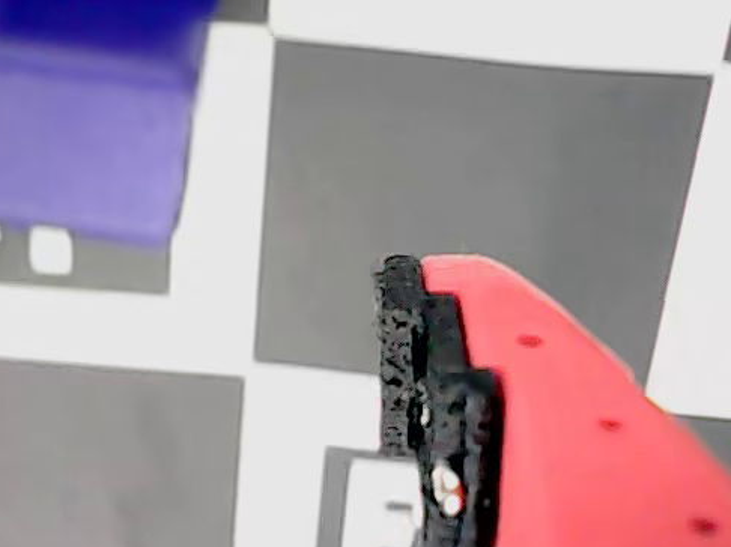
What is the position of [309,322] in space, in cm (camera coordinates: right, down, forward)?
(-1.6, 1.4, 28.3)

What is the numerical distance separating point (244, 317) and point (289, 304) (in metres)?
0.014

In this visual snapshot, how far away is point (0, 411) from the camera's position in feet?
0.991

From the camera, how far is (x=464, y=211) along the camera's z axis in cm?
26.6

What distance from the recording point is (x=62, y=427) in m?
0.304

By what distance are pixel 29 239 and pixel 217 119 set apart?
6.6 cm

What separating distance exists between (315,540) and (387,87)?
0.152m

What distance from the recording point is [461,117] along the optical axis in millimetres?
255

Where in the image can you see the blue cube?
(83, 96)

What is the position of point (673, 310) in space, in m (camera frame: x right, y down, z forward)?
(0.087, 0.010, 0.276)

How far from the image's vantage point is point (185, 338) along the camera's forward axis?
11.28 inches

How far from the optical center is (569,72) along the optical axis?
9.76 inches

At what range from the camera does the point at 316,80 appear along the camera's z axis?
0.825 ft

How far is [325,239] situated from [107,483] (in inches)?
4.44

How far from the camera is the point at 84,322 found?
286mm
